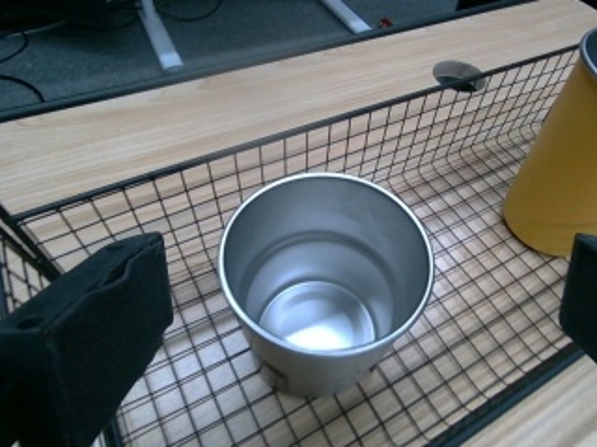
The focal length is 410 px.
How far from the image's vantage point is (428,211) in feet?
0.876

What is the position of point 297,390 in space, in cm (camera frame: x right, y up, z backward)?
(0.0, -7.5, -18.2)

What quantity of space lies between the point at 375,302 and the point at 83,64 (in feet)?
5.260

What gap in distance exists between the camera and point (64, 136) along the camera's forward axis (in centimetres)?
29.9

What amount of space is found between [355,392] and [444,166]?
0.583 ft

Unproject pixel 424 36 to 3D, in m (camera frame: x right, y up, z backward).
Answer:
(0.129, 0.192, -0.403)

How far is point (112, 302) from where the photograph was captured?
2.67 inches

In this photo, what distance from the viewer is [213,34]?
157.1 centimetres

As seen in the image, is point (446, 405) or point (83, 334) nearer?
point (83, 334)

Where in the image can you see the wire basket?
(487, 315)

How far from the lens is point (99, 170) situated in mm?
282

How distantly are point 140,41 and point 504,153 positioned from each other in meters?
1.593

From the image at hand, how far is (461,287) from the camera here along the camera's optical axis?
23.4cm

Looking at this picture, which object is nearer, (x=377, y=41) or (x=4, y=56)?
(x=377, y=41)

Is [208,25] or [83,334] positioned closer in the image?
[83,334]

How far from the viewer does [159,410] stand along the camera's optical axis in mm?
192

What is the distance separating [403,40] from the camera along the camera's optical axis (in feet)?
1.302

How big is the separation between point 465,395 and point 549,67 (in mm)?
344
